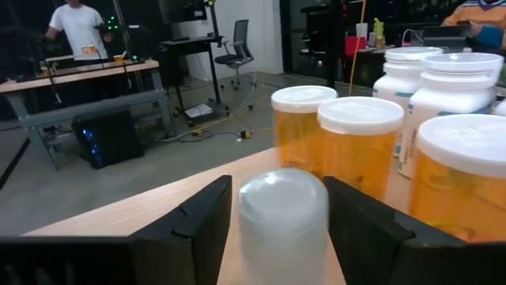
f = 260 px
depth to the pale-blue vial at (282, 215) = 8.4 centimetres
